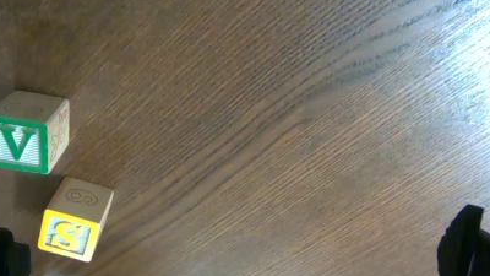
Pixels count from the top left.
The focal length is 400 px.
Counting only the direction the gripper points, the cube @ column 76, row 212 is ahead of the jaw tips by 10 centimetres.
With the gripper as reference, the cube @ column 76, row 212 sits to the left.
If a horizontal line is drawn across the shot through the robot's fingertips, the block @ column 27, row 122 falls above it.
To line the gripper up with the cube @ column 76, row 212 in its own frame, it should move 7 centimetres left and 7 centimetres down.
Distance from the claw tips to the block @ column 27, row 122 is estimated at 13 centimetres.
